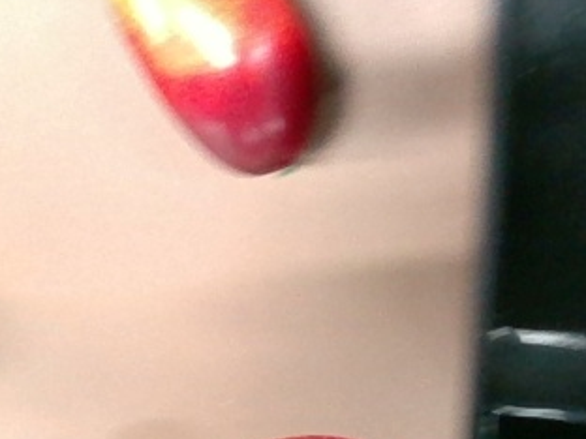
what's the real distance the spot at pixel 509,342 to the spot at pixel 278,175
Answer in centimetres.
13.0 centimetres.
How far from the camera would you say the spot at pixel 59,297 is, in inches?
15.0 inches.
